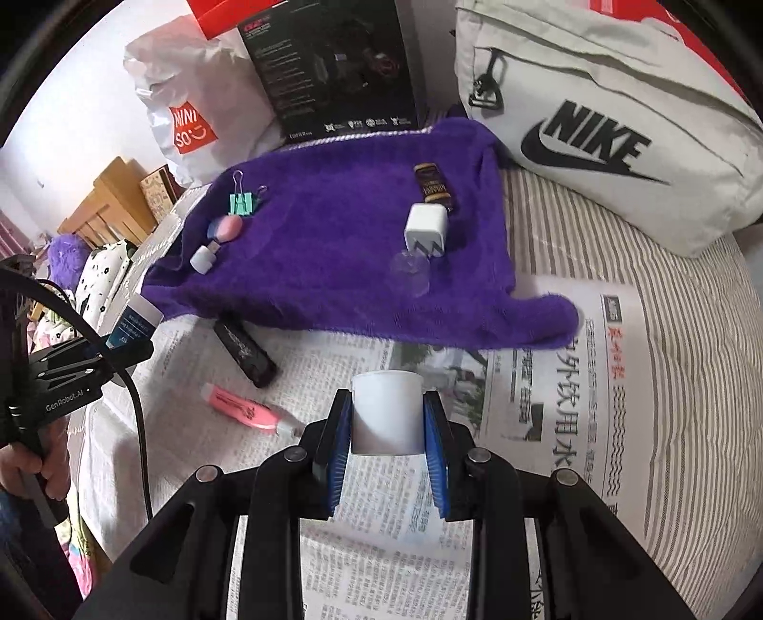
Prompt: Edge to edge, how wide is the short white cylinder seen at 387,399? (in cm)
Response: 2.6 centimetres.

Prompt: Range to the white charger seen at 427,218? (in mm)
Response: 196 millimetres.

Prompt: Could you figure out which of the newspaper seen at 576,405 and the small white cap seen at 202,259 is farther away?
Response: The small white cap.

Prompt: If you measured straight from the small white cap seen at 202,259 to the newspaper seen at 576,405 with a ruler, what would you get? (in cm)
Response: 33.7 centimetres.

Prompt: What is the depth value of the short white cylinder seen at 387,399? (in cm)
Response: 10.4 centimetres.

